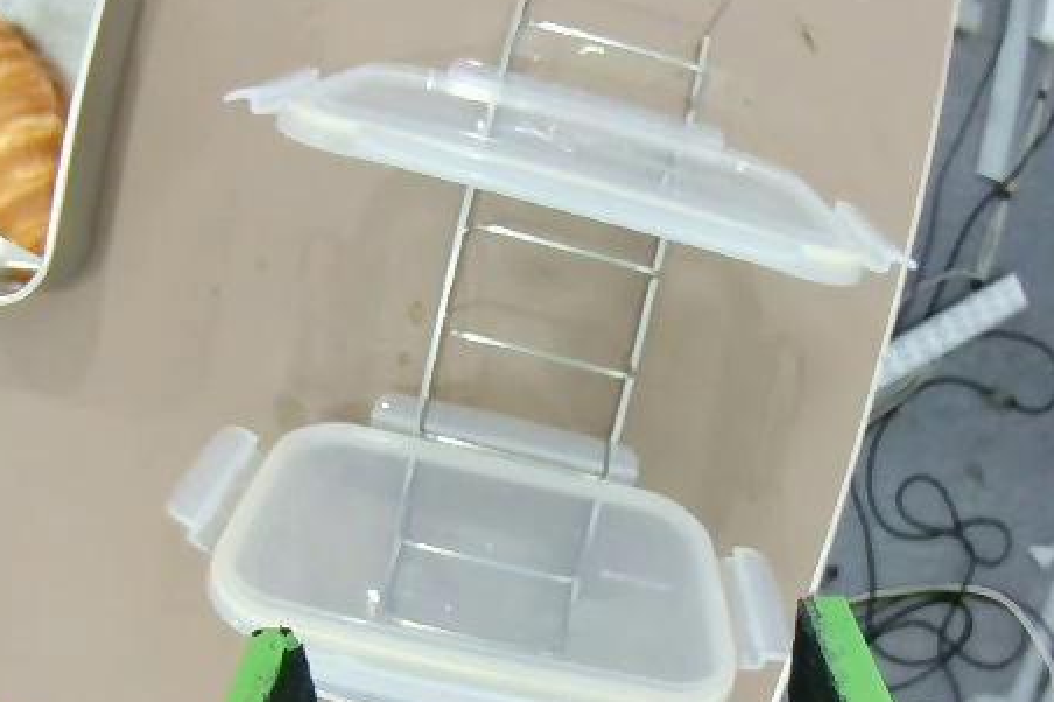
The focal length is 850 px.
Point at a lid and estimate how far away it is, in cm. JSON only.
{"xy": [409, 553], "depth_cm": 30.3}
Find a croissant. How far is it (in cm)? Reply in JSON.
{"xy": [3, 103], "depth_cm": 30.9}
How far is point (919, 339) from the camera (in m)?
1.306
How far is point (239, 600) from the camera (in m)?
0.256
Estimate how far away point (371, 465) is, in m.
0.347
